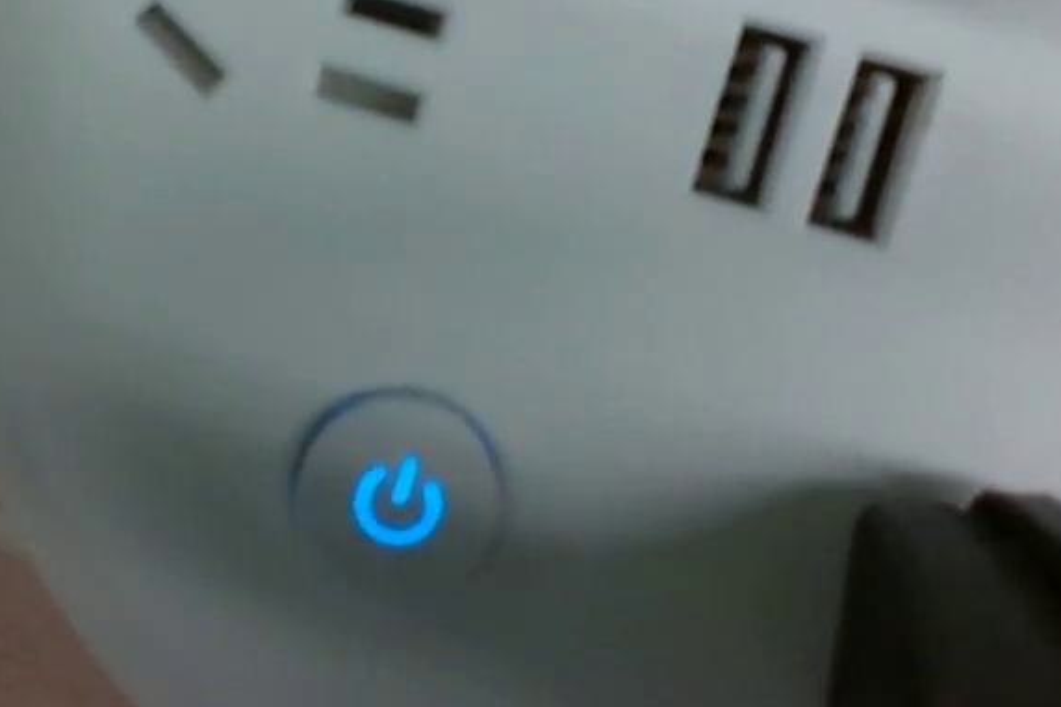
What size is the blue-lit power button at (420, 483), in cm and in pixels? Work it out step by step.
True size ≈ 1.5 cm
Opposite edges: (294, 483), (499, 483)
Size in the image = 499 − 294 = 205 px
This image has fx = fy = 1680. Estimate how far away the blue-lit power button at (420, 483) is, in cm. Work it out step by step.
Depth = focal length × true size / size in the image = 1680 × 1.5 / 205 = 12.3 cm
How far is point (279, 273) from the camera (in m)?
0.12
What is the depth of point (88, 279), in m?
0.13
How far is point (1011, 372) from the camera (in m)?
0.12
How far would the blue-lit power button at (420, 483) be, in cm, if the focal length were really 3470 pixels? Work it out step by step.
Depth = focal length × true size / size in the image = 3470 × 1.5 / 205 = 25.4 cm
